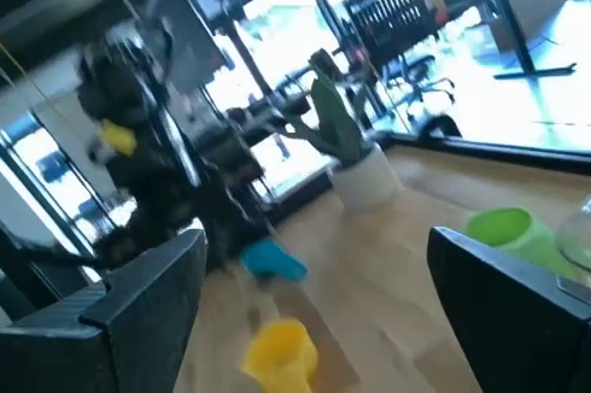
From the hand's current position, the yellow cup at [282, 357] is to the left.
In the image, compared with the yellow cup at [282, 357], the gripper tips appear higher.
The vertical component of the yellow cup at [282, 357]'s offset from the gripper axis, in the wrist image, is 10.0in down.
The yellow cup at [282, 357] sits 15.5in from the camera.
